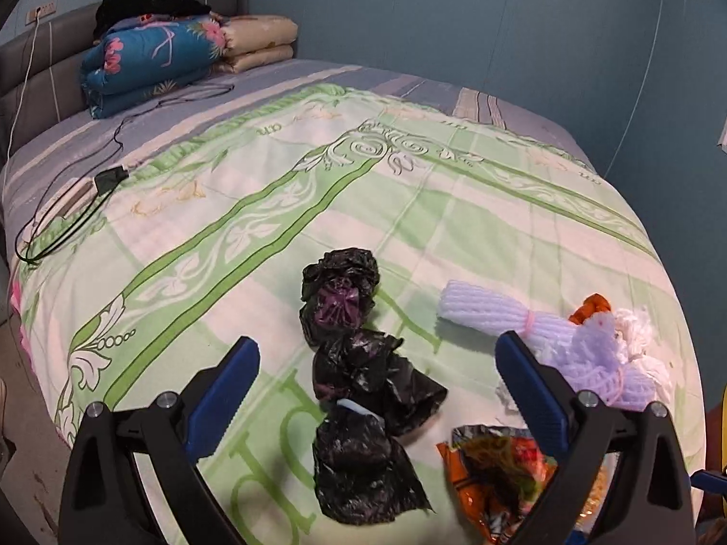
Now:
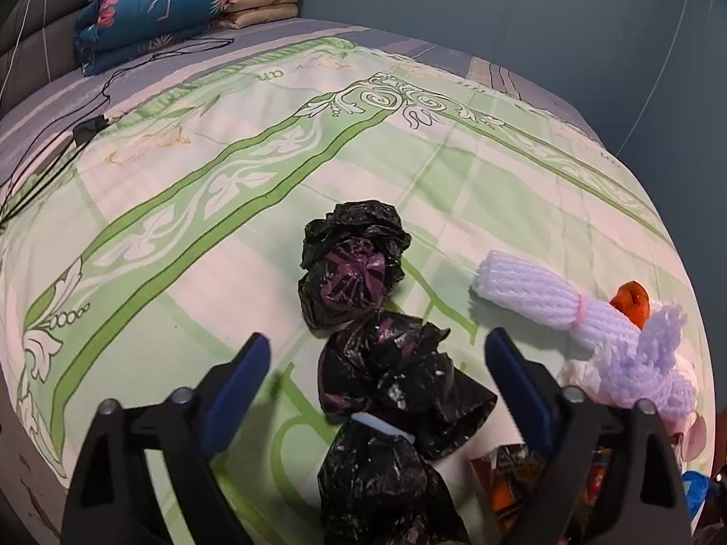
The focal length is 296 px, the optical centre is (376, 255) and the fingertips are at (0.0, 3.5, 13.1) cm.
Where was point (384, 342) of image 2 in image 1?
[356, 348]
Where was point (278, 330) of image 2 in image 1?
[285, 346]
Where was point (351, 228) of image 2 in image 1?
[334, 271]
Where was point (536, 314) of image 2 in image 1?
[486, 327]
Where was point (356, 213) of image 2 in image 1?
[338, 259]
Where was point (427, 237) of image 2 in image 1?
[402, 272]
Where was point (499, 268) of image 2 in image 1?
[453, 293]
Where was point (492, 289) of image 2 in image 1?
[447, 310]
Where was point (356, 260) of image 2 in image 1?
[338, 293]
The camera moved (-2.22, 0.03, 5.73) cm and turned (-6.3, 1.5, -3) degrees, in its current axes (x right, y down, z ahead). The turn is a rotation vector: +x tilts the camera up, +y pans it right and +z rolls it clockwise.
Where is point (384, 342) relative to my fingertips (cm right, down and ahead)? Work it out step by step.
Same point in image 1: (356, 348)
Lens distortion: small
With the camera's turn undone = (356, 348) rotated by (6.3, -1.5, 3) degrees = (345, 312)
Parallax in x = 345 - 384 = -39 px
Pixels from centre = 345 - 376 = -31 px
Depth = (focal length * move right - pixels from centre * move ahead) / parallax = (296 * (-2.22) - (-31) * 5.73) / (-39) = (-657.12 - (-177.63)) / (-39) = -479.49 / (-39) = 12.3 cm
Right of the camera = (x - centre x) * depth / focal length = (384 - 376) * 12.3 / 296 = 0.3 cm
Down from the camera = (y - centre y) * depth / focal length = (342 - 255) * 12.3 / 296 = 3.6 cm
Offset = (right, down, depth) - fingertips = (0.3, 3.6, 12.3) - (0.0, 3.5, 13.1) = (0.3, 0.1, -0.8) cm
Would the fingertips close on that exact spot? yes
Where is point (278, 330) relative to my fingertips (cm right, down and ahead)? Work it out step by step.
Same point in image 1: (285, 346)
Lens distortion: too large to triangulate
Depth by eye: about 15.2 cm
Right of the camera: about -5.4 cm
Down from the camera: about 4.2 cm
Offset = (right, down, depth) - fingertips = (-5.4, 4.2, 15.2) - (0.0, 3.5, 13.1) = (-5.4, 0.7, 2.1) cm
Would the fingertips close on that exact spot? no
